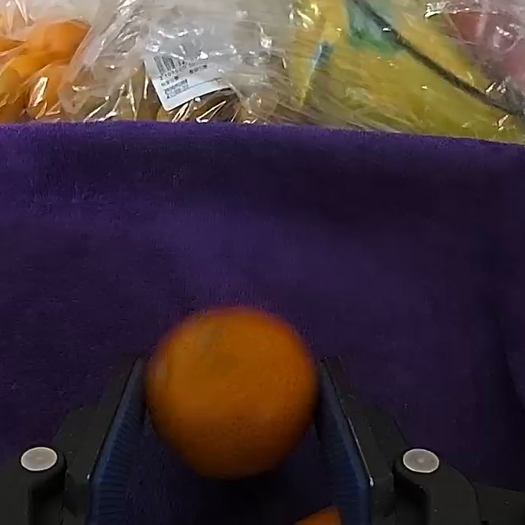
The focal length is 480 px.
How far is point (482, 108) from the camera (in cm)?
17.8
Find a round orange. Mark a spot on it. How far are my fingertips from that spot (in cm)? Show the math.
Where the fingertips would meet: at (233, 380), depth ~ 12.9 cm
Round orange: at (230, 379), depth ~ 9.7 cm
Ahead = object depth - fingertip depth = 9.7 - 12.9 = -3.2 cm
Right of the fingertips ~ -0.1 cm
Down from the fingertips ~ -0.9 cm
Distance = sqrt(ahead**2 + right**2 + down**2) = sqrt((-3.2)**2 + (-0.1)**2 + (-0.9)**2) = 3.3 cm
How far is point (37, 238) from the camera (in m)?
0.18
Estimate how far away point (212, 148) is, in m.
0.17
